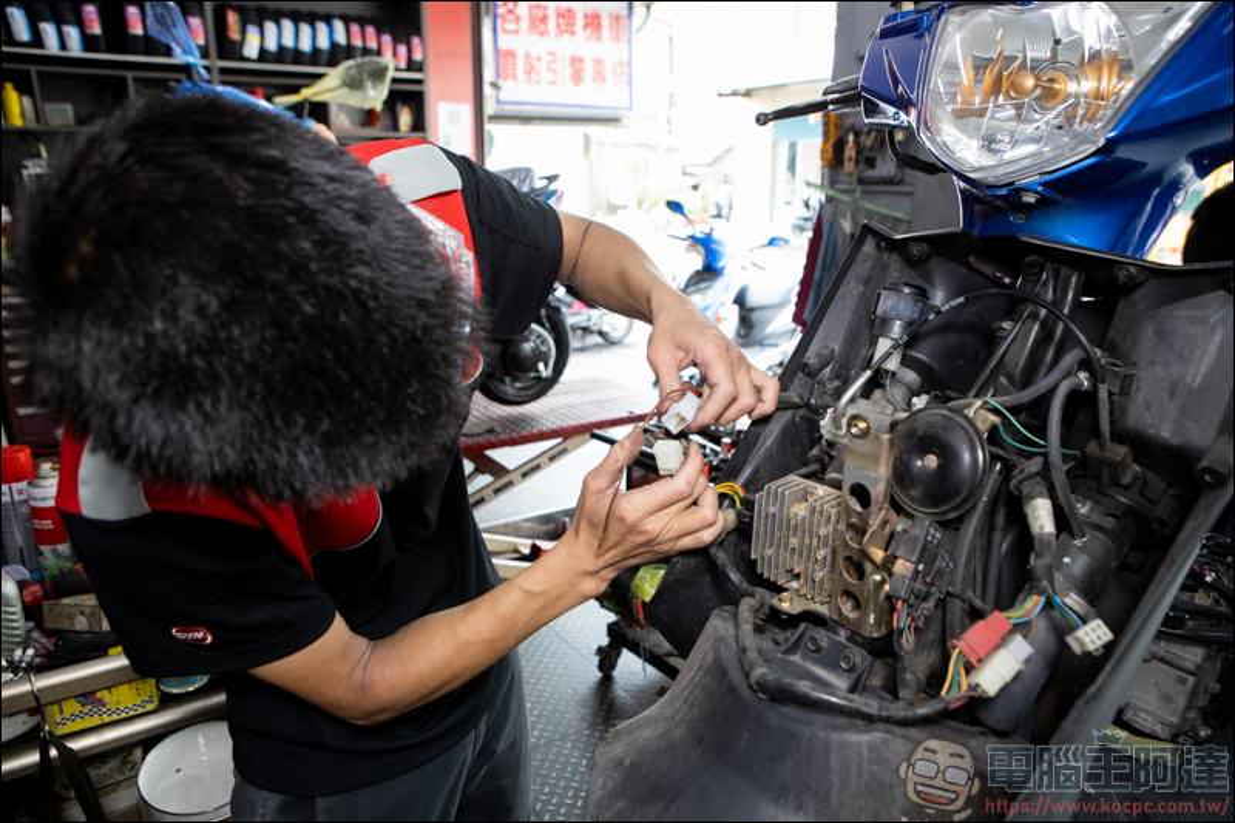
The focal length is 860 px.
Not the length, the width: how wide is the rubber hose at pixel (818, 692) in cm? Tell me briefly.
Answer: roughly 1.4 centimeters
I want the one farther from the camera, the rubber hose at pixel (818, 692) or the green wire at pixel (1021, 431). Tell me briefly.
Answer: The green wire, I'd say.
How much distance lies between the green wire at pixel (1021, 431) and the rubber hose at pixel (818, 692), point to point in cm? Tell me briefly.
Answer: Roughly 26.2 centimeters.
